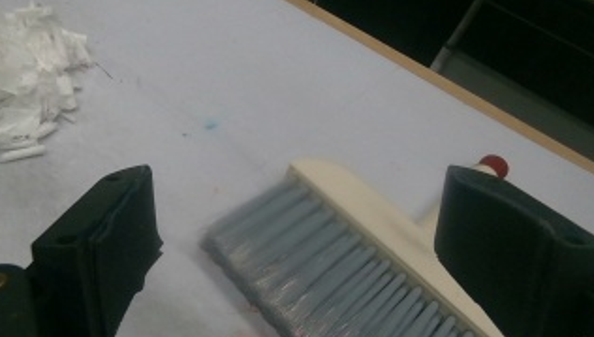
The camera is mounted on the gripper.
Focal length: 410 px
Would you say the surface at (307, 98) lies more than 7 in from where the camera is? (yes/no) yes
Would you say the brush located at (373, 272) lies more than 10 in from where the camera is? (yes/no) no
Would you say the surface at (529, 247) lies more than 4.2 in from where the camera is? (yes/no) no
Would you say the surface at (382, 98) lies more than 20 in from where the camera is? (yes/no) no
